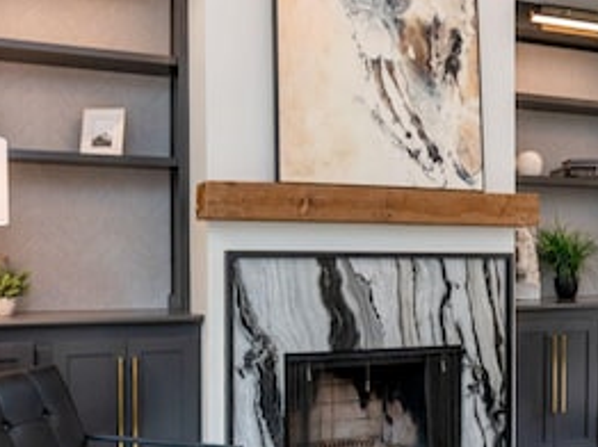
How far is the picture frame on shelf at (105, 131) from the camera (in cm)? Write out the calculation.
Endpoints: (102, 107), (102, 155)
Actual span ≈ 22.4 cm
Span in the image = 155 - 107 = 48 px
Focal length ≈ 760 px
Distance = focal length * actual span / span in the image = 760 * 22.4 / 48 = 354.7 cm
